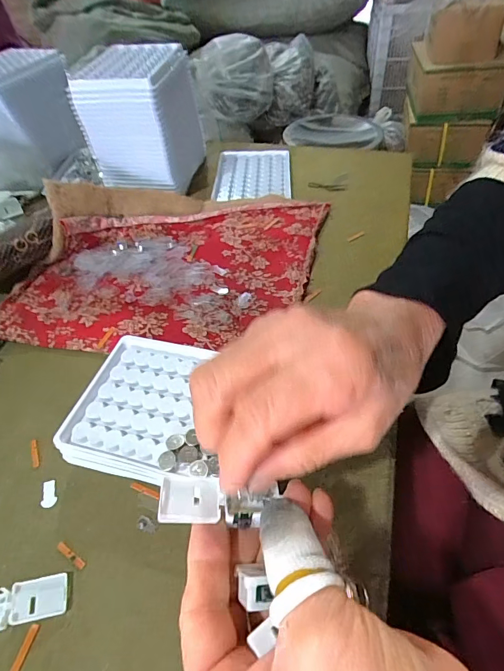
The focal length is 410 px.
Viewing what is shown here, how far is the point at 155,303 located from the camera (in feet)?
1.192

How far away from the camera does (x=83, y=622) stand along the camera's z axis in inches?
8.47

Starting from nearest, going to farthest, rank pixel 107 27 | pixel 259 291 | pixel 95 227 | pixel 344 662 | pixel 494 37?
pixel 344 662, pixel 259 291, pixel 95 227, pixel 494 37, pixel 107 27

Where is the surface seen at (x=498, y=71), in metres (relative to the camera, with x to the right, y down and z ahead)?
(0.856, -0.919, 1.409)

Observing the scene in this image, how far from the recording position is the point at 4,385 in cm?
32.4

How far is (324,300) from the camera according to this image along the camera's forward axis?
367mm

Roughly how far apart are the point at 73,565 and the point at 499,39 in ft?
6.153

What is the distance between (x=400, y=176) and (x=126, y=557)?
18.85 inches

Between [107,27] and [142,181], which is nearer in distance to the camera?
[142,181]

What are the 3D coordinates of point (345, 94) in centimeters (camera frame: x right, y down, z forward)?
(49.1, -127.3, 213.5)

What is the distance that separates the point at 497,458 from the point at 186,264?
0.301m

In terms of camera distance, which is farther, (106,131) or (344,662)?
(106,131)

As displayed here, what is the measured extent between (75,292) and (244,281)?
0.523 ft

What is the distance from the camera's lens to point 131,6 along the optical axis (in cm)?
211.6

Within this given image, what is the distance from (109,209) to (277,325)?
0.339 m

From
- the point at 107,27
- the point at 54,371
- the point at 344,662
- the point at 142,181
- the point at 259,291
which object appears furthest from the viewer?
the point at 107,27

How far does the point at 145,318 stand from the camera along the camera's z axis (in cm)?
34.7

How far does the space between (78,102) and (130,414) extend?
33.3cm

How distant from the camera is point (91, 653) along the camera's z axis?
0.674 ft

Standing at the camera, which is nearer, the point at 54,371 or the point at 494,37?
the point at 54,371

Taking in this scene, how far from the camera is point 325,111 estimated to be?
1582 mm

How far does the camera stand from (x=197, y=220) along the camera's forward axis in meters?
0.438

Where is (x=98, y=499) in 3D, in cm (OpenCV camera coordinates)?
(-9.8, 10.5, 25.9)
